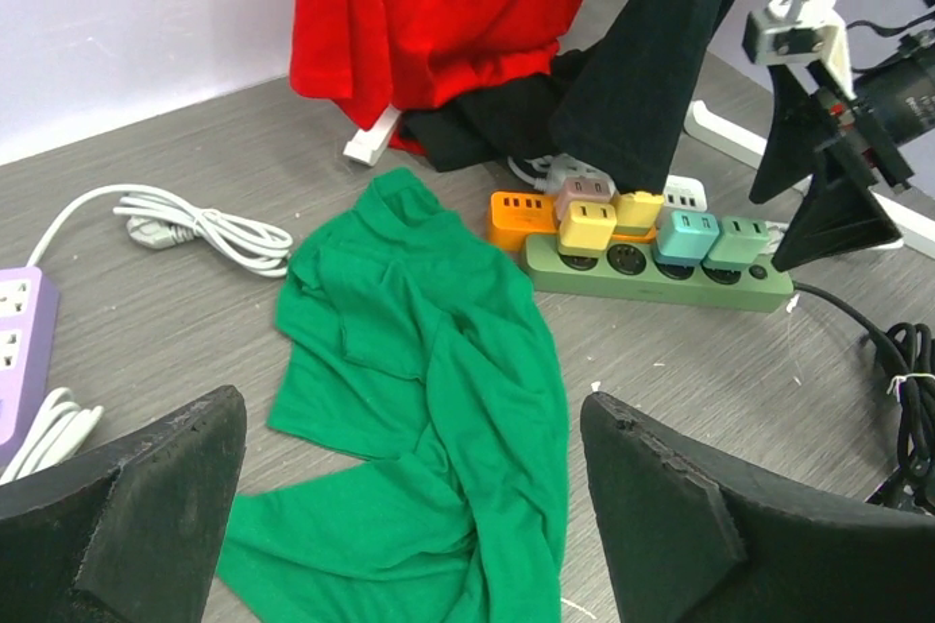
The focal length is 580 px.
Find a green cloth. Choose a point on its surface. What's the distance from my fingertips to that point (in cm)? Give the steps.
Where the fingertips would meet: pixel (410, 397), depth ≈ 14.9 cm
Green cloth: pixel (394, 553), depth ≈ 38.9 cm
Ahead = object depth - fingertip depth = 38.9 - 14.9 = 24.0 cm
Right of the fingertips ≈ -1.5 cm
Down from the fingertips ≈ 13.3 cm
Straight-line distance = sqrt(ahead^2 + right^2 + down^2) = sqrt(24.0^2 + (-1.5)^2 + 13.3^2) = 27.5 cm
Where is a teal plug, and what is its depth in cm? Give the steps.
Position in the image: (744, 236)
Edge pixels: (727, 270), (750, 218)
Size in the image = sqrt((750 - 727)^2 + (270 - 218)^2) = 57 px
True size ≈ 4.8 cm
Depth = focal length * true size / size in the image = 580 * 4.8 / 57 = 48.8 cm
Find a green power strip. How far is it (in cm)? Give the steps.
Position in the image: (756, 290)
Edge pixels: (521, 260), (792, 286)
Size in the image = sqrt((792 - 521)^2 + (286 - 260)^2) = 272 px
True size ≈ 25.2 cm
Depth = focal length * true size / size in the image = 580 * 25.2 / 272 = 53.7 cm
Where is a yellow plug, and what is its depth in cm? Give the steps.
Position in the image: (590, 219)
Edge pixels: (560, 227), (613, 231)
Size in the image = sqrt((613 - 560)^2 + (231 - 227)^2) = 53 px
True size ≈ 4.4 cm
Depth = focal length * true size / size in the image = 580 * 4.4 / 53 = 48.2 cm
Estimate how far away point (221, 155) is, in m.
0.606
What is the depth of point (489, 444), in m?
0.426
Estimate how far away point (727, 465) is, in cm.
9.1
